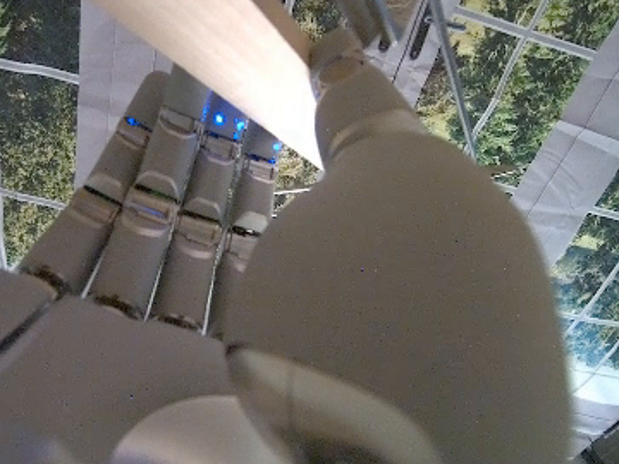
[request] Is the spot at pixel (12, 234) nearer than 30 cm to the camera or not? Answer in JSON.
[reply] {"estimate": false}
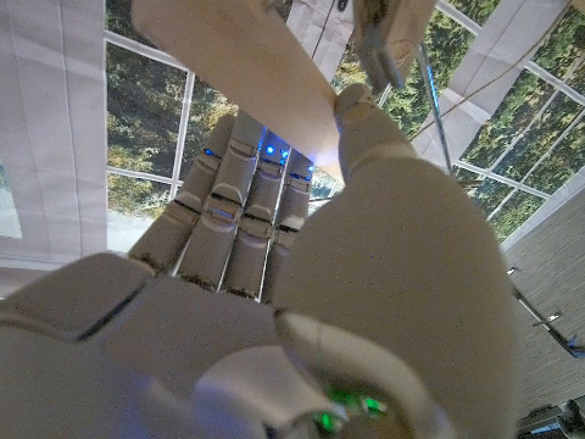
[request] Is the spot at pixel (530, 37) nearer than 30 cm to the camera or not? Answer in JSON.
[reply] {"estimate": false}
